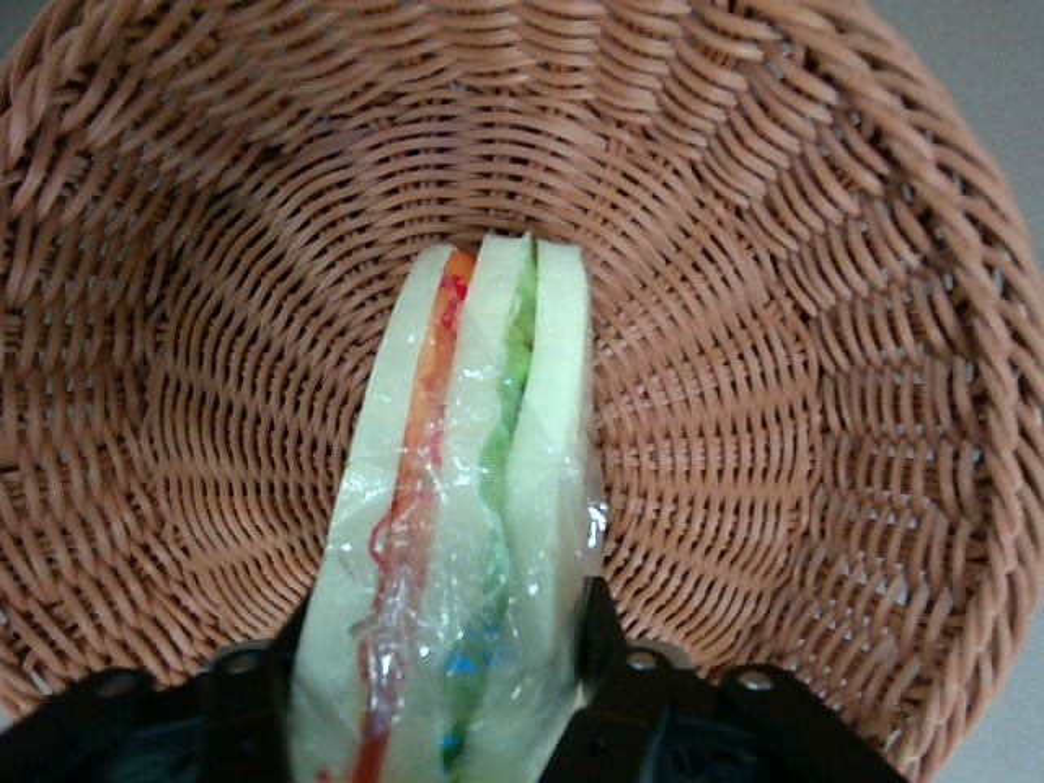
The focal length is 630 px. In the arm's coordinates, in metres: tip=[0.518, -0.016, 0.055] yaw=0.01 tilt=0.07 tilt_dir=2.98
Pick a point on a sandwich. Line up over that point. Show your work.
Sandwich: at (465, 491)
Going straight down, the gripper lands at: (479, 602)
Error right in the image: about 0.001 m
Error up in the image: about 0.037 m
Image right, in the arm's axes = (cos(yaw), sin(yaw)) = (cos(0.01), sin(0.01)) = (1.000, 0.010)
Image up, in the arm's axes = (-sin(yaw), cos(yaw)) = (-0.010, 1.000)
Move = error right * image right + error up * image up = 0.001 * (1.000, 0.010) + 0.037 * (-0.010, 1.000) = (0.001, 0.037) m
Target = tip + move = (0.518, -0.016) + (0.001, 0.037) = (0.519, 0.021) m
Distance to move = sqrt(0.001^2 + 0.037^2) = 0.037 m
Lined up already (within 0.02 m)? 0.037 >= 0.02, so no
